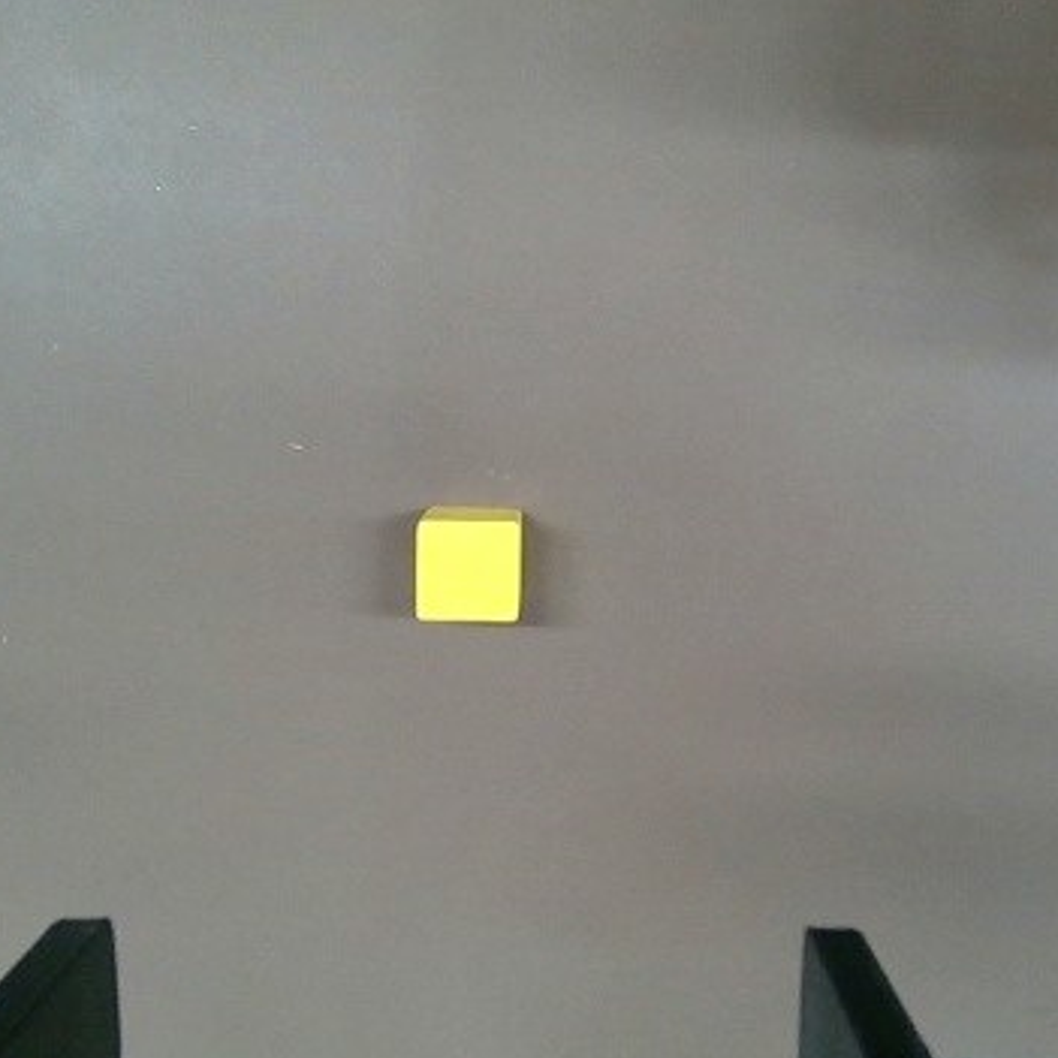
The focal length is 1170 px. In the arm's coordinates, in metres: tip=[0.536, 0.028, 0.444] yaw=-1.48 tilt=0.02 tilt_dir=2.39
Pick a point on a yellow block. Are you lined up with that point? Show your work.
Yellow block: pixel (468, 565)
Spot straight below the gripper: (527, 538)
Error right in the picture ≈ -0.028 m
Error up in the picture ≈ -0.006 m
Picture right, in the arm's axes = (cos(yaw), sin(yaw)) = (cos(-1.48), sin(-1.48)) = (0.091, -0.996)
Picture up, in the arm's axes = (-sin(yaw), cos(yaw)) = (0.996, 0.091)
Move = error right × picture right + error up × picture up = -0.028 × (0.091, -0.996) + (-0.006) × (0.996, 0.091) = (-0.009, 0.027) m
New position = tip + move = (0.536, 0.028) + (-0.009, 0.027) = (0.527, 0.055) m
Distance to move = √((-0.009)² + 0.027²) = 0.028 m
Lined up (within 0.02 m)? 0.028 ≥ 0.02, so no
